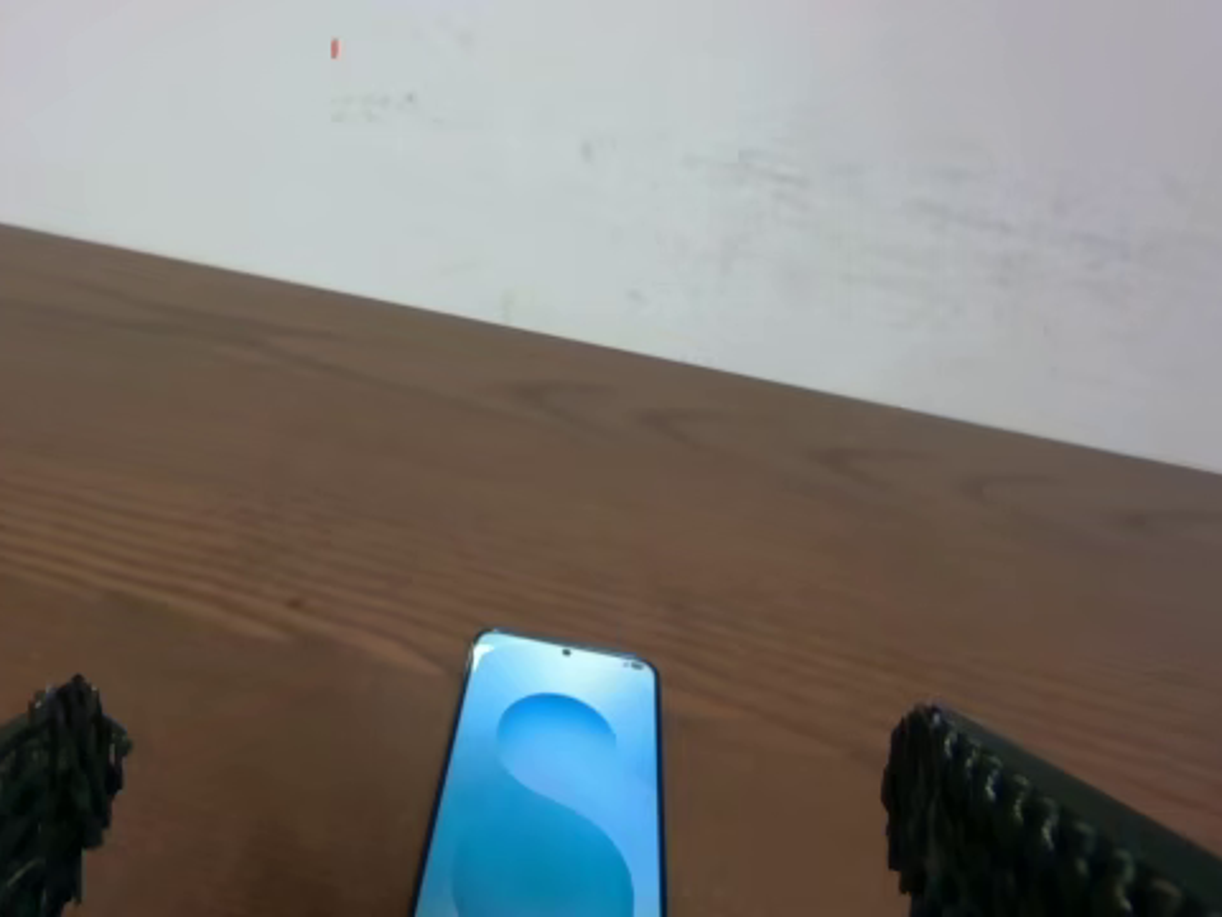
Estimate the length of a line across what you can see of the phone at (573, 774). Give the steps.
Real size ≈ 7.7 cm
Opposite edges: (441, 774), (660, 774)
Size in pixels = 660 − 441 = 219 px
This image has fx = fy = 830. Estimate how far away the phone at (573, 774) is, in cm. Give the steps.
Depth = focal length × real size ÷ size in pixels = 830 × 7.7 ÷ 219 = 29.2 cm
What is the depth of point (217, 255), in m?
0.64
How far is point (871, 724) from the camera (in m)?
0.34
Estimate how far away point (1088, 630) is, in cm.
41.7
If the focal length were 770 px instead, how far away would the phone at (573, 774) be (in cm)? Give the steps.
Depth = focal length × real size ÷ size in pixels = 770 × 7.7 ÷ 219 = 27.1 cm
